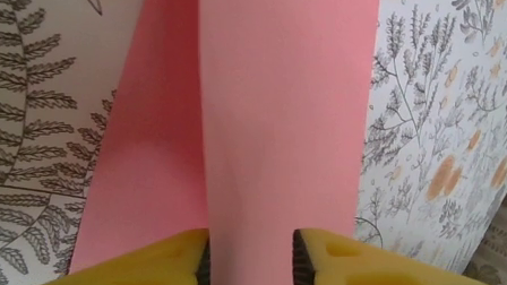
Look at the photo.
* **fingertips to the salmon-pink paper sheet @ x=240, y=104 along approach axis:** 4.7 centimetres.
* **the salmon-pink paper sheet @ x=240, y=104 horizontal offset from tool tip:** 0.4 centimetres to the left.
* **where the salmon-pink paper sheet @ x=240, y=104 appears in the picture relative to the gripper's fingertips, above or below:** Above.
